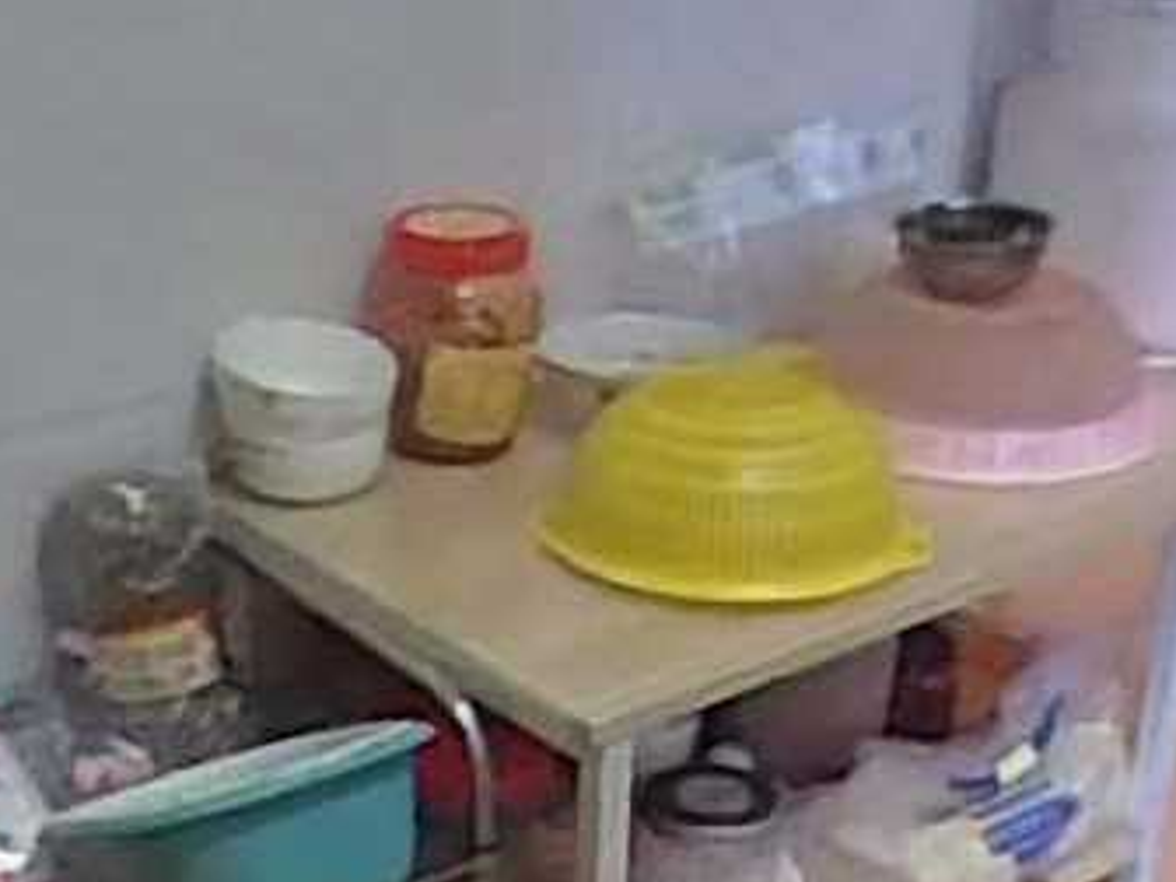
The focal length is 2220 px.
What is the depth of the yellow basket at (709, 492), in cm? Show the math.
Edge pixels: (536, 533), (929, 533)
Actual span ≈ 23.7 cm
Span in pixels = 929 − 536 = 393 px
Distance from the camera = focal length × actual span / span in pixels = 2220 × 23.7 / 393 = 133.9 cm
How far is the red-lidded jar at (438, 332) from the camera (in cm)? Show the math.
Edge pixels: (450, 201), (450, 463)
Actual span ≈ 17.5 cm
Span in pixels = 463 − 201 = 262 px
Distance from the camera = focal length × actual span / span in pixels = 2220 × 17.5 / 262 = 148.3 cm
